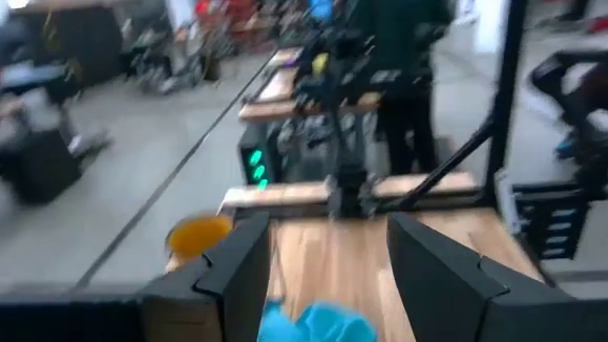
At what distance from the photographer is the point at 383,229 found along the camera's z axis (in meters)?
0.864

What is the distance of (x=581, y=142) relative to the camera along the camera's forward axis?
0.829m

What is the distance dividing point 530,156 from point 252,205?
2.481m

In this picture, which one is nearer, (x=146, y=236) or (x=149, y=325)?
(x=149, y=325)

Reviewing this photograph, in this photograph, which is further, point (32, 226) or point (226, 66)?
point (226, 66)

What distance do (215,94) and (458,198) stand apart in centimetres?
474.3

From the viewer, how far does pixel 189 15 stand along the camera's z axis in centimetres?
524.0

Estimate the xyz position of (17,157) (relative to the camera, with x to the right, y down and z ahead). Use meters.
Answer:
(-2.303, -0.106, 2.712)

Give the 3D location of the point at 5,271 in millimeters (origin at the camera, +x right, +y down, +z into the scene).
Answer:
(-1906, 641, 2162)

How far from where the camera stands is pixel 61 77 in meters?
3.475

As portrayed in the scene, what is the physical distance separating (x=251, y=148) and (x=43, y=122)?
2.540 meters

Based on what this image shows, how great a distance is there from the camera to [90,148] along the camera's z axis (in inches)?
148.26

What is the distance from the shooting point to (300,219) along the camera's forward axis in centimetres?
94.9

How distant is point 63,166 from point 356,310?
330.9 centimetres

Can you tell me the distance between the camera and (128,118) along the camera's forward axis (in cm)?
464.0

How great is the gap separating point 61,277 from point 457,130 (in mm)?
3151

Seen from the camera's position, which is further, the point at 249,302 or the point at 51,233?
the point at 51,233

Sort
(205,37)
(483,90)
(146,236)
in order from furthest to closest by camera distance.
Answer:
(205,37) → (483,90) → (146,236)

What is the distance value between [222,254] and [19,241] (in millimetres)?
3153

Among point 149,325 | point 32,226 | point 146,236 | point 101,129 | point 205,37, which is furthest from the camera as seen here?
point 205,37

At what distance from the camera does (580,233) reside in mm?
865

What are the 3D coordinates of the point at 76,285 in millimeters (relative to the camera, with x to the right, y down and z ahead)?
(-1311, 662, 1946)

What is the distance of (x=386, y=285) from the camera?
2.308ft
